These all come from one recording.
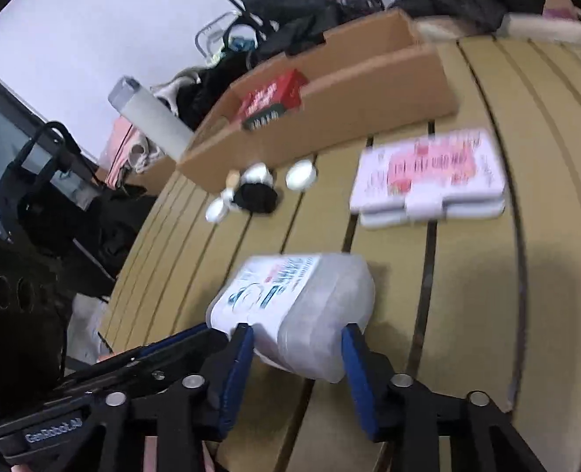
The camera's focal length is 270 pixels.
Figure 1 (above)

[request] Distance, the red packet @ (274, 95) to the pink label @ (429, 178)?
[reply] roughly 10.9 inches
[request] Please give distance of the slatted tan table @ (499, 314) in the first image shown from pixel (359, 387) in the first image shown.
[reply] 3.5 inches or so.
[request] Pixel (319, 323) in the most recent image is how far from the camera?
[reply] I'd say 4.5 inches.
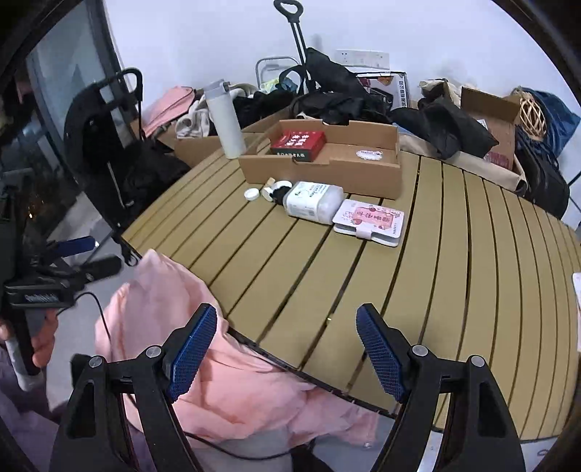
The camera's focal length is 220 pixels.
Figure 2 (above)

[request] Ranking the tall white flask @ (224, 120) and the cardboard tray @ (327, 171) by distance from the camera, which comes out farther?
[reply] The tall white flask is deeper.
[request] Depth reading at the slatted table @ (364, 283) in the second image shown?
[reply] It's about 10.8 inches away.
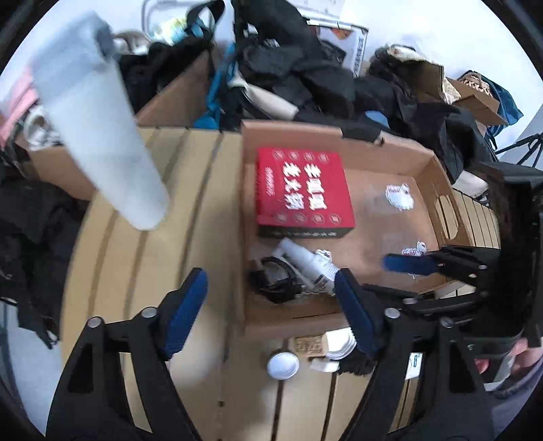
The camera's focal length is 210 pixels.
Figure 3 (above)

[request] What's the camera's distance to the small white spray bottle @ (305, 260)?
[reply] 7.9 inches from the camera.
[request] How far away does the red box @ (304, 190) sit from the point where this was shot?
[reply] Roughly 8.8 inches.
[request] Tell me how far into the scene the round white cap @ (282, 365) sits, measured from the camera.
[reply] 6.4 inches or so.
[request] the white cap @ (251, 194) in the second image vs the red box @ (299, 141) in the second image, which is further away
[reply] The red box is more distant.
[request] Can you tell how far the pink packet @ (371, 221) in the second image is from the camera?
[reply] Looks like 12.2 inches.
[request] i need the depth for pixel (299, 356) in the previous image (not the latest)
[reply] Around 9.1 inches.
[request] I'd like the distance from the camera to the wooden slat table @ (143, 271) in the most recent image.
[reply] Close to 7.7 inches.
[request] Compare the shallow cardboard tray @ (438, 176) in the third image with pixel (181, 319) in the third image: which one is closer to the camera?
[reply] Pixel (181, 319) in the third image is the nearer one.
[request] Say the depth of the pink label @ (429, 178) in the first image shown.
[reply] Close to 5.9 inches.
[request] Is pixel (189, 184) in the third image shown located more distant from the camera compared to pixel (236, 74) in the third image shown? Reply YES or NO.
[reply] NO
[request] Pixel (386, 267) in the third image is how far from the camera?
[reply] Somewhere near 7.2 inches.
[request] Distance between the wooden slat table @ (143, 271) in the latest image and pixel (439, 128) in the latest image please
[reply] About 21.2 inches, straight-line.
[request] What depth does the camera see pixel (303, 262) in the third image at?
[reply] It's about 7.9 inches away.
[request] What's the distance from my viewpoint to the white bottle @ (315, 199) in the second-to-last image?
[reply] That's 12.9 inches.
